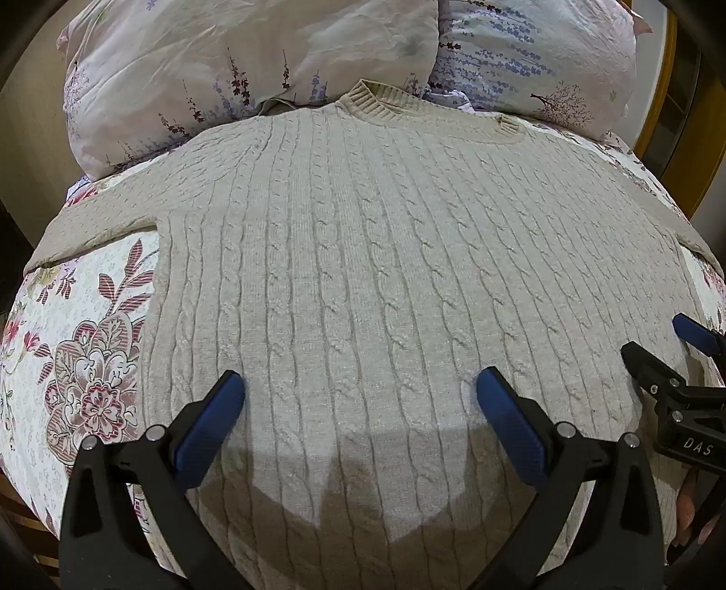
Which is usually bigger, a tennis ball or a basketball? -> A basketball is usually much bigger than a tennis ball.
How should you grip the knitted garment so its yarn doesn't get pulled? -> Gently, without snagging the knit
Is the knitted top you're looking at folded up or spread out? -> Spread out flat
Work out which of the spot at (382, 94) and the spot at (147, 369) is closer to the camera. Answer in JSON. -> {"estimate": "spot at (147, 369)"}
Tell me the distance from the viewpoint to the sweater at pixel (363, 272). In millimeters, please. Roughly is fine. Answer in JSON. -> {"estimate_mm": 136}
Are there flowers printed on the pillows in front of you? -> Yes, there are
